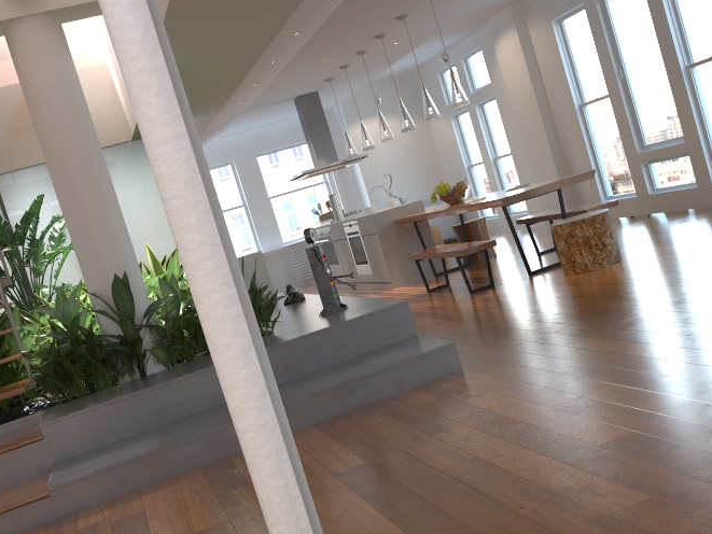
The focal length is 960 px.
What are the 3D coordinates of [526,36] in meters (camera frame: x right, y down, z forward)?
(2.02, -2.74, 11.22)

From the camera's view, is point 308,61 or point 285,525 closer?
point 285,525

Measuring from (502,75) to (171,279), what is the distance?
7.02 m

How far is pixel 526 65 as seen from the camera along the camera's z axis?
36.8 feet

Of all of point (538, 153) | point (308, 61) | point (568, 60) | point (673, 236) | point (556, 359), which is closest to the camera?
point (556, 359)

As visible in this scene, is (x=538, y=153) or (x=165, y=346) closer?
(x=165, y=346)

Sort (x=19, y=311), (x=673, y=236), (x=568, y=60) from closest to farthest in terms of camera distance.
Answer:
1. (x=19, y=311)
2. (x=673, y=236)
3. (x=568, y=60)

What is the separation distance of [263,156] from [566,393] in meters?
11.6

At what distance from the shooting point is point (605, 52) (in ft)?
32.1

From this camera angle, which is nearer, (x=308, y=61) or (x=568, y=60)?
(x=308, y=61)

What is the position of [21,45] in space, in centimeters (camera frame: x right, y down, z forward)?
(-194, -129, 567)

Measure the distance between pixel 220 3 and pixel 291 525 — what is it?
13.1 ft

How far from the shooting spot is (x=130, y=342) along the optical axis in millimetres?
5686

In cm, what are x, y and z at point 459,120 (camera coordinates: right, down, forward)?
(154, -219, 1415)

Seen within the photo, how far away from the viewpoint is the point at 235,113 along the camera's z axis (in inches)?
453

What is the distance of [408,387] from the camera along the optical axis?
4938 millimetres

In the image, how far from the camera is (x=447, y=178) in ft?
49.2

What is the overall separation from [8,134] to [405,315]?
5.77m

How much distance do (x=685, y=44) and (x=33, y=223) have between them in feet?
20.1

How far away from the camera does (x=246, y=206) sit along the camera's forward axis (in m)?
14.9

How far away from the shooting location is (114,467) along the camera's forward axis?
4.56m

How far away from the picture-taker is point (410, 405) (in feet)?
14.9

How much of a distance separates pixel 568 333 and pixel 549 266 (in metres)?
2.94
